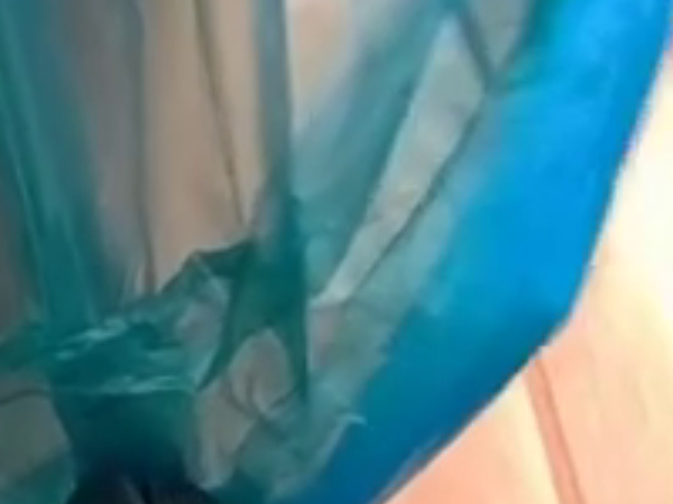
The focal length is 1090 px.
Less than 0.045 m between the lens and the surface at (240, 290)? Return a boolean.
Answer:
false
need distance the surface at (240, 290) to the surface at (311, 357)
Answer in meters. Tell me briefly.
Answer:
Approximately 0.010 m.
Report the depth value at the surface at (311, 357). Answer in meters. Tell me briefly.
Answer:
Roughly 0.112 m from the viewpoint.
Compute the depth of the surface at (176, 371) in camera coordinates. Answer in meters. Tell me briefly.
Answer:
Estimated at 0.106 m.
